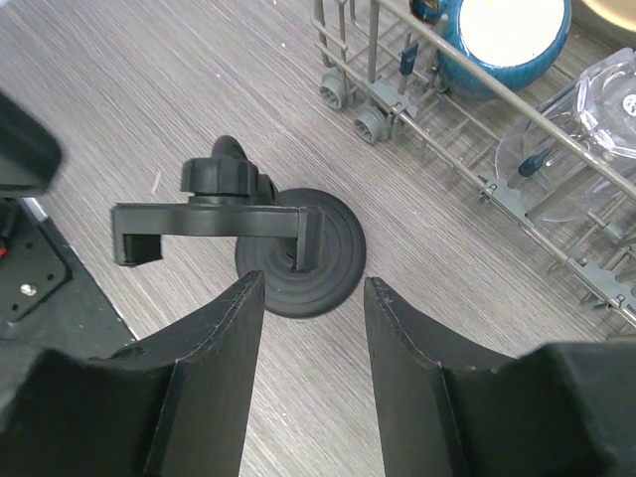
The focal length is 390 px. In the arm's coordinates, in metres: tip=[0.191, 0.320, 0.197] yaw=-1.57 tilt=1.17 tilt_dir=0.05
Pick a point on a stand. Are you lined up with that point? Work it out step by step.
Stand: at (301, 236)
Where the gripper would land if it went straight down: (342, 322)
Error right in the image: about -0.002 m
Error up in the image: about 0.015 m
Image right, in the arm's axes = (cos(yaw), sin(yaw)) = (cos(-1.57), sin(-1.57)) = (0.001, -1.000)
Image up, in the arm's axes = (-sin(yaw), cos(yaw)) = (1.000, 0.001)
Move = error right * image right + error up * image up = -0.002 * (0.001, -1.000) + 0.015 * (1.000, 0.001) = (0.015, 0.002) m
New position = tip + move = (0.191, 0.320) + (0.015, 0.002) = (0.206, 0.322) m
Length of the move = sqrt(0.015^2 + 0.002^2) = 0.015 m
Lined up (within 0.02 m)? 0.015 < 0.02, so yes
